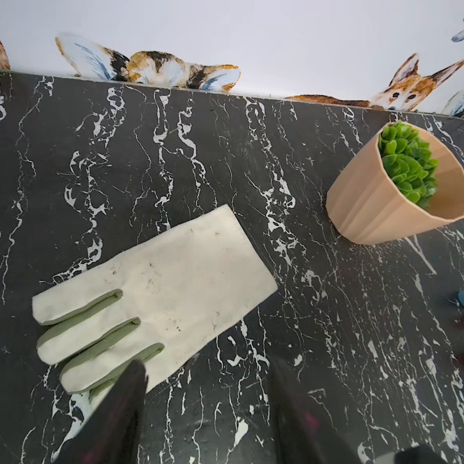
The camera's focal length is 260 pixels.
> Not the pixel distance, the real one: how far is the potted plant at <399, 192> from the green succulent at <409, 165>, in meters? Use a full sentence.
In the real scene, the potted plant at <399, 192> and the green succulent at <409, 165> are separated by 0.047 meters, point to point.
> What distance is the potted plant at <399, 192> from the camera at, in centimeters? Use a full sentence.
In this image, the depth of the potted plant at <399, 192> is roughly 28.7 centimeters.
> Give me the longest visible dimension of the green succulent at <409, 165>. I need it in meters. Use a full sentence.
The true length of the green succulent at <409, 165>, not its pixel size, is 0.098 meters.
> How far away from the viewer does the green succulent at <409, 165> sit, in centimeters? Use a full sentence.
From the lens, the green succulent at <409, 165> is about 30.8 centimeters away.
